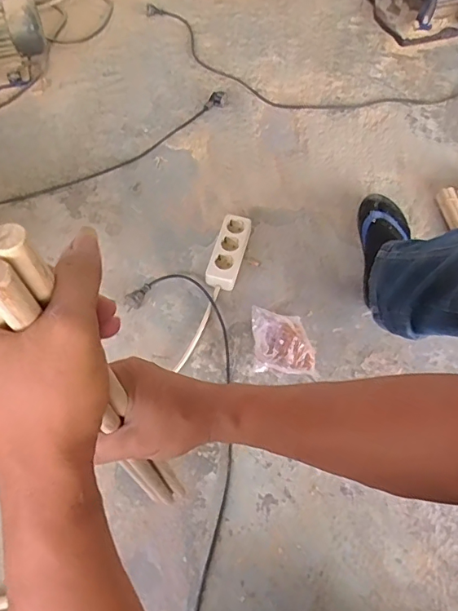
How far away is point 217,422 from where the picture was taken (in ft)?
1.254

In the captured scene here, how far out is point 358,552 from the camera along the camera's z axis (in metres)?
0.704

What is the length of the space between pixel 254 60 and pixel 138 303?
0.861 m

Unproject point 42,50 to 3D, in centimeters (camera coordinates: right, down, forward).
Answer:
(-49.9, -68.2, 125.0)

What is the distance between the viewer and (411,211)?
100.8 cm

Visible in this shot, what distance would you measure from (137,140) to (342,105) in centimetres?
54.1

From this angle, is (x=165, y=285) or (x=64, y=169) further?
(x=64, y=169)

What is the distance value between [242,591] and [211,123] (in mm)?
996

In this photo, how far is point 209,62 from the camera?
1309 mm

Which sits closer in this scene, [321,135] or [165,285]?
[165,285]

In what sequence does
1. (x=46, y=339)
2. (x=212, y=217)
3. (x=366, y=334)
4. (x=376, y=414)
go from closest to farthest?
(x=46, y=339)
(x=376, y=414)
(x=366, y=334)
(x=212, y=217)

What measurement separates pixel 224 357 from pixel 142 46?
39.47 inches

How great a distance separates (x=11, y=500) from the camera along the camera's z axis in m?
0.210

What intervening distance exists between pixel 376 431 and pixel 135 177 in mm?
893

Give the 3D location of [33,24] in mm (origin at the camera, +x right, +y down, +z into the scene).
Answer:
(-501, -719, 1191)

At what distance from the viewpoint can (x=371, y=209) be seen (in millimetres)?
963

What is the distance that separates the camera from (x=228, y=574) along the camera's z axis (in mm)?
694

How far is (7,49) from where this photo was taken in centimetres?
121.5

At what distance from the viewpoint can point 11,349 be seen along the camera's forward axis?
210 mm

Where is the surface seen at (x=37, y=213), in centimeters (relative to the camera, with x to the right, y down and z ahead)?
(-41.7, -20.1, 102.2)

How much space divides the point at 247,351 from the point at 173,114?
0.671 metres

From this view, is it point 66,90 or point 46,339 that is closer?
point 46,339

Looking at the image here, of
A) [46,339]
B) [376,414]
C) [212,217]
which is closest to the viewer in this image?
[46,339]
